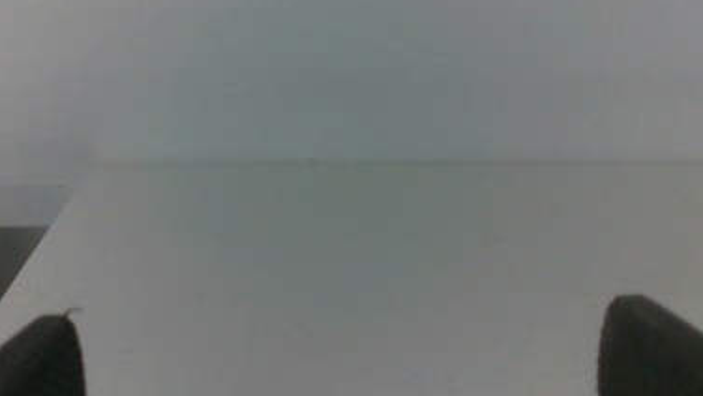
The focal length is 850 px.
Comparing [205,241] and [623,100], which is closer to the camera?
[205,241]

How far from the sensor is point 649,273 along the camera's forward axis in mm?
515

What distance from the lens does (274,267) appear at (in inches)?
20.71

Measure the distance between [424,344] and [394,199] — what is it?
170 millimetres

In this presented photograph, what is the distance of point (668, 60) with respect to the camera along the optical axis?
616 millimetres

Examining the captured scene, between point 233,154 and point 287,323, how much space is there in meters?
0.220

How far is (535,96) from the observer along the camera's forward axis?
2.072 ft

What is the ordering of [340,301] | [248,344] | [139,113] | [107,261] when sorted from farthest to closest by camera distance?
[139,113] > [107,261] > [340,301] > [248,344]

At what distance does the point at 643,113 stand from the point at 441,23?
167mm

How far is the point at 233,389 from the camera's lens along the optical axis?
0.424 m

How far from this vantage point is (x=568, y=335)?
46.2 cm

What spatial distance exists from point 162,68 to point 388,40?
170 millimetres

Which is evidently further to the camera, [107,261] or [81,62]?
[81,62]

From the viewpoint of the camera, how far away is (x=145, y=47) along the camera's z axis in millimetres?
619

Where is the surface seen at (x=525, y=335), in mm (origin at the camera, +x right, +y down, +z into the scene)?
(93, 73, 462)

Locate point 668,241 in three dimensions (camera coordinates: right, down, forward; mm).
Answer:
(201, 27, 549)

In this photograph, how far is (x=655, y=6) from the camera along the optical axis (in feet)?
1.961

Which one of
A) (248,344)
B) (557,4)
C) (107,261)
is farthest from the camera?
(557,4)

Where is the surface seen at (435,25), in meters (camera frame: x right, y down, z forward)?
(0.061, -0.124, 0.607)

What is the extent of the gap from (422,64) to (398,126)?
0.052 meters

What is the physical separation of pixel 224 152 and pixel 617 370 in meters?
0.564

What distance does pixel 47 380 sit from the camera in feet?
0.334

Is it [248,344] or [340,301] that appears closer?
[248,344]
